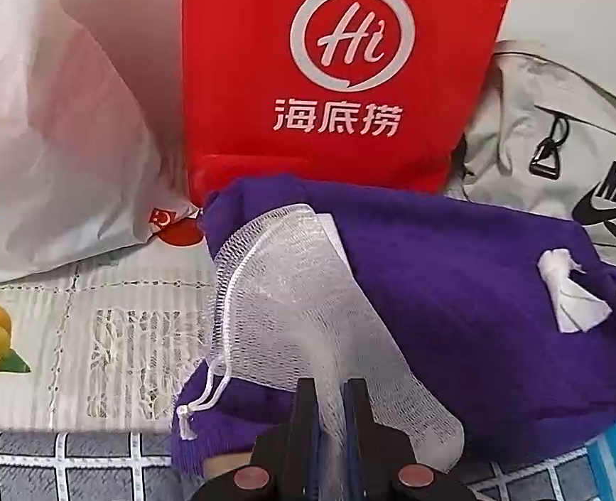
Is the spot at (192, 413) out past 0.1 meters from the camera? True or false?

true

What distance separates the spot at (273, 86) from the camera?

0.291 meters

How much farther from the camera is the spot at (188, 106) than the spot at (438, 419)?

0.164 meters

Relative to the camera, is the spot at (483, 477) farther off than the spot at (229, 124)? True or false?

false

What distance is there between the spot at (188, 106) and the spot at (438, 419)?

0.263 meters

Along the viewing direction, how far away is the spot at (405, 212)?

0.356 meters

